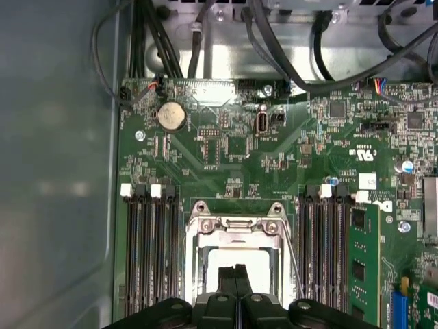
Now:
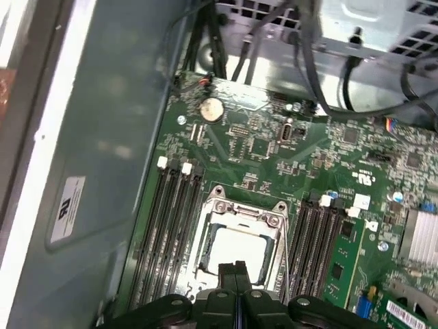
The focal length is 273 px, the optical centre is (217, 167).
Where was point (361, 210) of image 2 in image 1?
[369, 191]
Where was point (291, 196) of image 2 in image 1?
[285, 194]
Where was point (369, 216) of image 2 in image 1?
[380, 196]
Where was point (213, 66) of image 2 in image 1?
[164, 67]
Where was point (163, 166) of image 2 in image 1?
[129, 195]
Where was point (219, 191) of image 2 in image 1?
[201, 207]
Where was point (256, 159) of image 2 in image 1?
[236, 160]
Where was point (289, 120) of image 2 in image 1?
[263, 107]
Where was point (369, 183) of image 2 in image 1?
[370, 158]
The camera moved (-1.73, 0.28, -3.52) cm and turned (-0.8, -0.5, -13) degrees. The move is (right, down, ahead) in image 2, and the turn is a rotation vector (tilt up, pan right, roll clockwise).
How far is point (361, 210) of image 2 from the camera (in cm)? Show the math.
In image 1: (369, 191)
Lens distortion: small
Without the rotation = (369, 191) rotated by (0.8, 0.5, 13) degrees = (363, 221)
Disparity in y = 221 − 210 = 11 px
Pixels from centre = 221 − 167 = 54 px
Depth = (focal length × move down − pixels from centre × move ahead) / disparity = (273 × 0.28 − 54 × (-3.52)) / 11 = (76.44 − (-190.08)) / 11 = 266.52 / 11 = 24.2 cm
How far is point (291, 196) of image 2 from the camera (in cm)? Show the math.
In image 1: (285, 194)
Lens distortion: small
Without the rotation = (285, 194) rotated by (0.8, 0.5, 13) degrees = (280, 205)
Disparity in x = 280 − 291 = -11 px
Pixels from centre = 280 − 217 = 63 px
Depth = (focal length × move right − pixels from centre × move ahead) / disparity = (273 × (-1.73) − 63 × (-3.52)) / (-11) = (-472.29 − (-221.76)) / (-11) = -250.53 / (-11) = 22.8 cm
